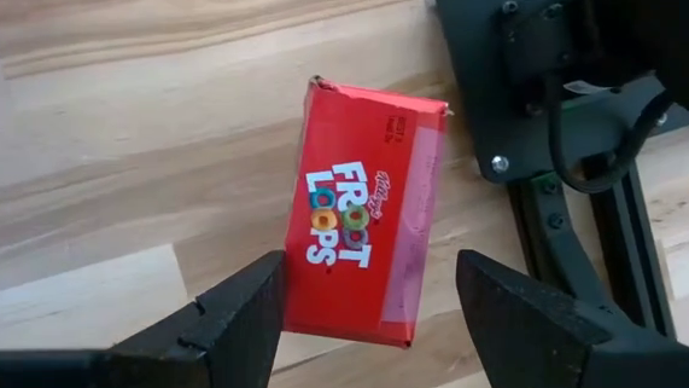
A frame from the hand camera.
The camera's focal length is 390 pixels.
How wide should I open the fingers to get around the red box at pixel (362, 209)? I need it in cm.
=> It measures about 3.8 cm.
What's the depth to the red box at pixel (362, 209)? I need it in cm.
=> About 10.7 cm from the camera.
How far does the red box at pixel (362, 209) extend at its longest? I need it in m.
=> 0.070 m end to end.
